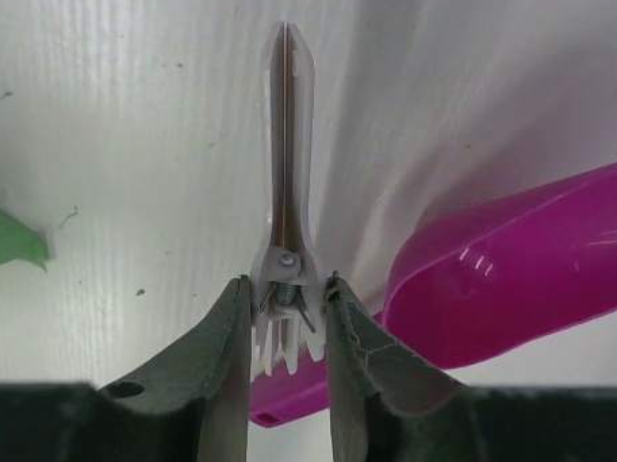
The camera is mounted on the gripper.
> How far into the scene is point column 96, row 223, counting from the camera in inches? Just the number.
9
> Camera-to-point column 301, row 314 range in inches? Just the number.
6
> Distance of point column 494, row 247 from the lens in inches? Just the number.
8
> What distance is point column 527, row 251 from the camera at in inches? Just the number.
8
